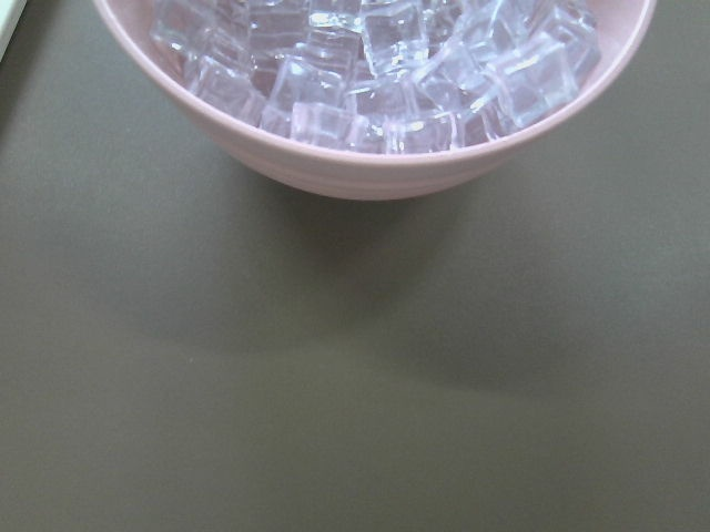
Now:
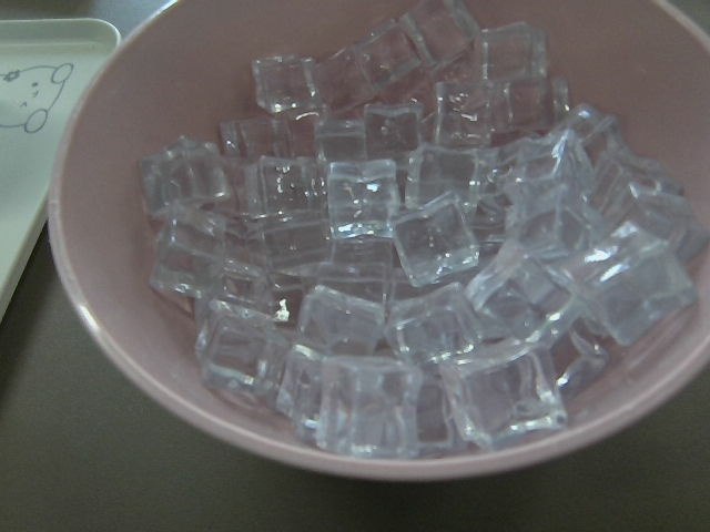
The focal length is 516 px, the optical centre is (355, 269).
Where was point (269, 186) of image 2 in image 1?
out of view
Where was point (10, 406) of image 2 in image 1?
[14, 125]
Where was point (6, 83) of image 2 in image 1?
out of view
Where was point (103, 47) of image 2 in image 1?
out of view
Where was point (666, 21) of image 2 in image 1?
out of view
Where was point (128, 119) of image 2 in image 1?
out of view
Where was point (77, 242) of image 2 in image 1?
out of view
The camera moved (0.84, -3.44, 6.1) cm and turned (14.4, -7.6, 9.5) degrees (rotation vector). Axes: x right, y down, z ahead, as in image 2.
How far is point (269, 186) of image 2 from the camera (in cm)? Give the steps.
Same point in image 1: out of view, so can't triangulate
Depth by eye ≈ 19.6 cm
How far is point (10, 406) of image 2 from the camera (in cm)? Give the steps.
Same point in image 1: (14, 125)
Lens distortion: small
Without the rotation = (14, 125) rotated by (-14.4, 7.6, -9.5) degrees = (105, 310)
Parallax in y = 310 - 406 = -96 px
Pixels from centre = 310 - 269 = 41 px
Depth = (focal length · move down - pixels from centre · move ahead) / parallax = (516 · (-3.44) - 41 · 6.1) / (-96) = (-1775.04 - 250.1) / (-96) = -2025.14 / (-96) = 21.1 cm
